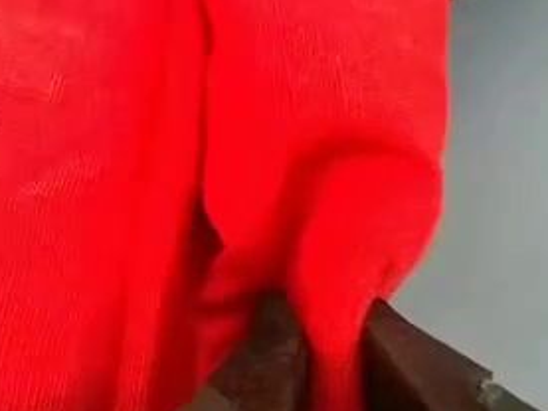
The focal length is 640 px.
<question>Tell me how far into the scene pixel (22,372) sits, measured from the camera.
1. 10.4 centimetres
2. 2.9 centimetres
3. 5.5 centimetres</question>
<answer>1</answer>
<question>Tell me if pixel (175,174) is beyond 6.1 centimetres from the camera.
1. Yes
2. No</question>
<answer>1</answer>
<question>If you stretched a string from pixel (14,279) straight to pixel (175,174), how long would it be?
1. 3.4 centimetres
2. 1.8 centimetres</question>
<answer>1</answer>
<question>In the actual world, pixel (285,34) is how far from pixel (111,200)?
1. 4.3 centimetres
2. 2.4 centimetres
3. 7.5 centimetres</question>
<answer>1</answer>
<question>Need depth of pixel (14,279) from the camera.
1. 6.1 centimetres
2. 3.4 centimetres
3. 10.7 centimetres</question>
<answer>3</answer>
